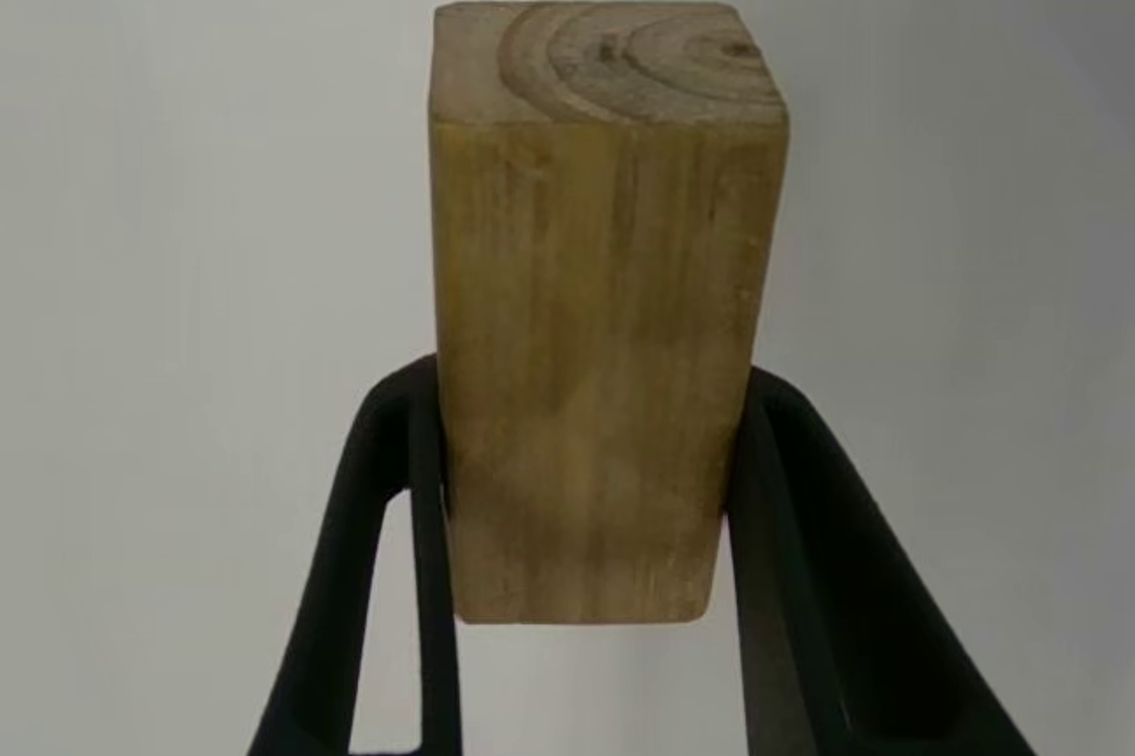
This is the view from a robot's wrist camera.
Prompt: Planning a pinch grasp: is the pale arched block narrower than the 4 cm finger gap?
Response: Yes

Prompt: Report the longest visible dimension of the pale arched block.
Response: 6.5 cm

